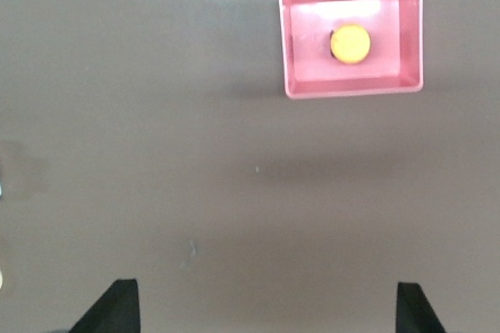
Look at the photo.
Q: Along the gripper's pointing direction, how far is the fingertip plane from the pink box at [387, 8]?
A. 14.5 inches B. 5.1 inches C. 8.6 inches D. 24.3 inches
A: A
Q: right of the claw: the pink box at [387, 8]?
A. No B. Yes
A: B
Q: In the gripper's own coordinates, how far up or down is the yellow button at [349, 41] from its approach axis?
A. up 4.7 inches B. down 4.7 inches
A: A
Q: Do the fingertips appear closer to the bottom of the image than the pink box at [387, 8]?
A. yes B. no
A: A
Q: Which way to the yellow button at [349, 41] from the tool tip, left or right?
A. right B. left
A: A
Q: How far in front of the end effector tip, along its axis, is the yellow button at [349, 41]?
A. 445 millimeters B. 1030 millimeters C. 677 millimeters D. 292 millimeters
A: D
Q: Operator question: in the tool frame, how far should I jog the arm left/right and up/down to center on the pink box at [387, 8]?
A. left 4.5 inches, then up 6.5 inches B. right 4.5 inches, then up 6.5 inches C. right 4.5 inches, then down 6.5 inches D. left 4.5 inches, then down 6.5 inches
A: B
